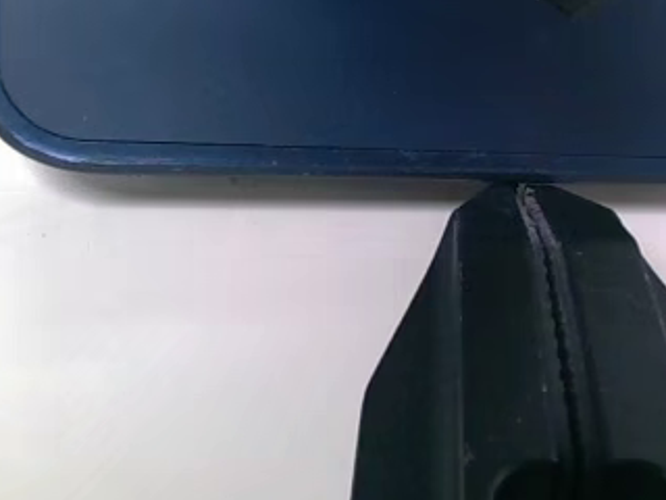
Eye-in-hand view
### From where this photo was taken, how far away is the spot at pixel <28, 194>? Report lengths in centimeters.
10.2 cm

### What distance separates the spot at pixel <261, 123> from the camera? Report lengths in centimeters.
9.0 cm

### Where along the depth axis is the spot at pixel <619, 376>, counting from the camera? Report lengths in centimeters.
6.1 cm

